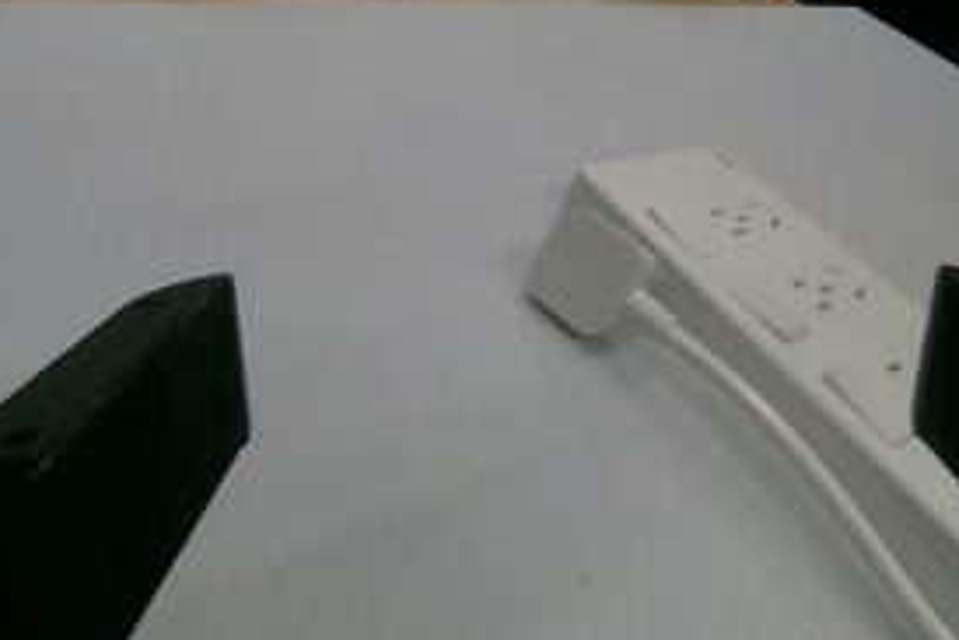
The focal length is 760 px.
Operator: Which one, the strip or the plug, is not the leftmost of the two?
Robot: The strip
Operator: To get the strip sliding away from the plug, which side of it do I hit, right or left, camera view?
Robot: Left
